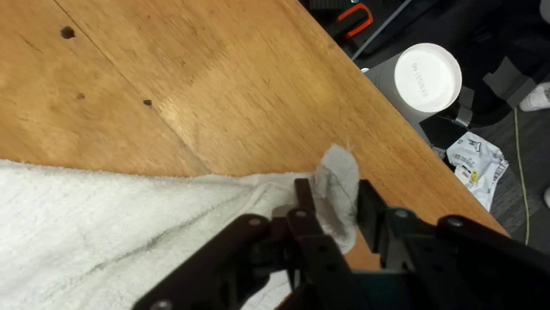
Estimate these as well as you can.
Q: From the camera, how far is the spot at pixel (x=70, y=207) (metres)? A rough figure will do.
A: 0.20
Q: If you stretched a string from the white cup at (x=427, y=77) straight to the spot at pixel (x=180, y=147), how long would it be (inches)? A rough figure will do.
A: 9
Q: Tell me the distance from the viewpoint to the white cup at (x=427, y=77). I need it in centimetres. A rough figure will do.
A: 28
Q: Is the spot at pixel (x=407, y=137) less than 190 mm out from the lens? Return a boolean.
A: False
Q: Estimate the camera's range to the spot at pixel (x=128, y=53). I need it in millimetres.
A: 239
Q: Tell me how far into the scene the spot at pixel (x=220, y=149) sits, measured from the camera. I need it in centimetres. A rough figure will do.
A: 24
